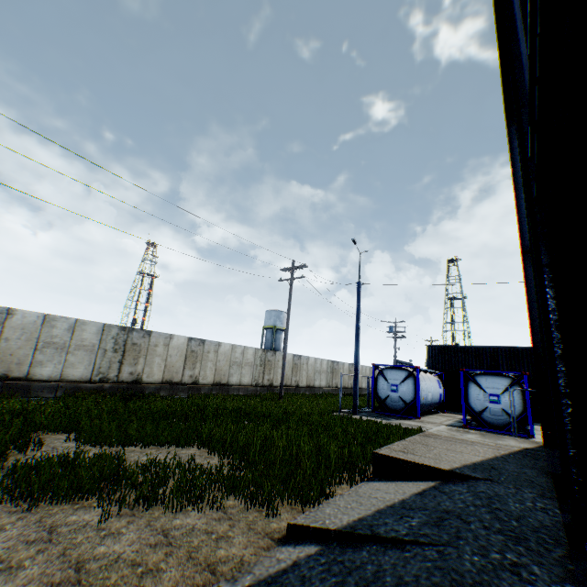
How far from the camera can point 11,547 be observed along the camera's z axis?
11.1 ft

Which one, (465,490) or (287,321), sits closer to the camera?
(465,490)

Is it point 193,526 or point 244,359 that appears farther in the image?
point 244,359

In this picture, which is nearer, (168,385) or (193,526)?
(193,526)

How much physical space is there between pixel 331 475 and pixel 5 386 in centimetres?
1380

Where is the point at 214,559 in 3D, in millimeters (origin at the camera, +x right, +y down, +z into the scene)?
(-948, 3173, 3508)

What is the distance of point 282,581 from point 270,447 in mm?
4424

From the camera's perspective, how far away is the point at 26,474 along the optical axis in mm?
4812

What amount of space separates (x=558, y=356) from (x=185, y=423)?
34.3 feet

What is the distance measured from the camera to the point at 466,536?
10.5ft

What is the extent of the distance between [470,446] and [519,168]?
361 inches

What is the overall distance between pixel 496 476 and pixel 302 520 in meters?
3.90

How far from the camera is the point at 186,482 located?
509cm

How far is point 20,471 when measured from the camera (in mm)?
4844

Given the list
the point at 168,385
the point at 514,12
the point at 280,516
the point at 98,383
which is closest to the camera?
the point at 280,516

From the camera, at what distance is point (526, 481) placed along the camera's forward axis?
5.36m

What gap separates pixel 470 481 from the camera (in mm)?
5234

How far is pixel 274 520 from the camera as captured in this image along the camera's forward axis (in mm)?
4531

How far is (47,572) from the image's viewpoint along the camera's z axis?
10.0ft

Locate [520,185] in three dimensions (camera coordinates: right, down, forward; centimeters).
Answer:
(773, -367, 1000)

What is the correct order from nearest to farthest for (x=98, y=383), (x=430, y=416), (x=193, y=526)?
(x=193, y=526), (x=98, y=383), (x=430, y=416)

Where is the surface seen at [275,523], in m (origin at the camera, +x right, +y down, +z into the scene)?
(-0.27, 3.48, 4.45)

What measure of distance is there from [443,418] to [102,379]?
1980cm
